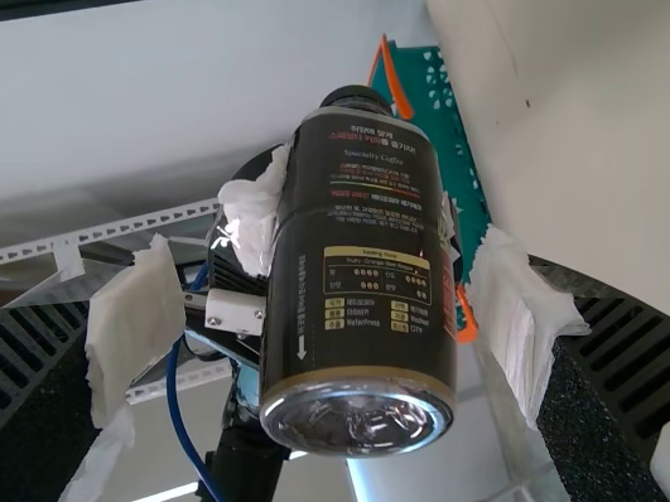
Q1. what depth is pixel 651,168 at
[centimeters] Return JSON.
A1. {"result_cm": 30.7}

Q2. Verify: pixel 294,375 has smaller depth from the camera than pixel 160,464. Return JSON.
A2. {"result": true}

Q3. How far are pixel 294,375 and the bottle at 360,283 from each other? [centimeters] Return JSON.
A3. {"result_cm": 3.3}

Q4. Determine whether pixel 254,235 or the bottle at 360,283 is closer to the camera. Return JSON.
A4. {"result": "bottle at 360,283"}

